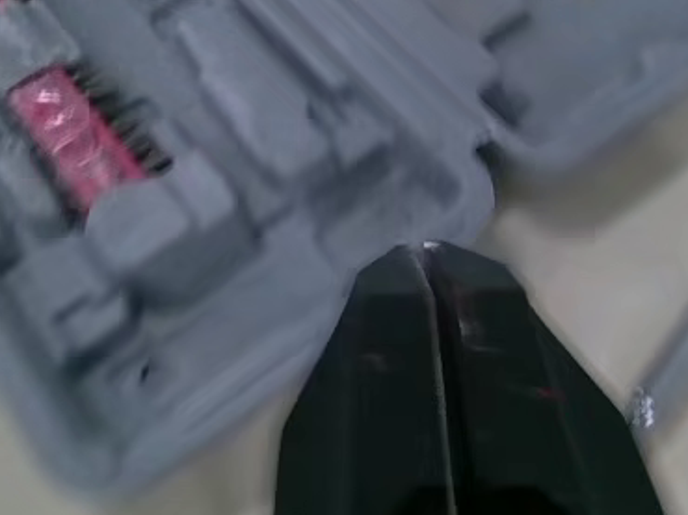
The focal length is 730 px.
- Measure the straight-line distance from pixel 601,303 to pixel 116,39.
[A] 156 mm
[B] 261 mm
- [A] 156 mm
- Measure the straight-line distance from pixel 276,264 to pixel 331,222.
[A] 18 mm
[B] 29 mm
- [A] 18 mm
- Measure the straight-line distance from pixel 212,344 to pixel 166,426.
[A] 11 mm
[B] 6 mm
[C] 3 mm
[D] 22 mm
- [D] 22 mm
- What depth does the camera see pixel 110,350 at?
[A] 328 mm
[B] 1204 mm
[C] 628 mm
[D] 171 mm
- [D] 171 mm
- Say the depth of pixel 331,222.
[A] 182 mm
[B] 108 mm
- [A] 182 mm
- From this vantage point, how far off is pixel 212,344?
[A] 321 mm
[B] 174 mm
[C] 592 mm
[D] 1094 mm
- [B] 174 mm
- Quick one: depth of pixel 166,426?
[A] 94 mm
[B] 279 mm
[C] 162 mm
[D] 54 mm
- [C] 162 mm
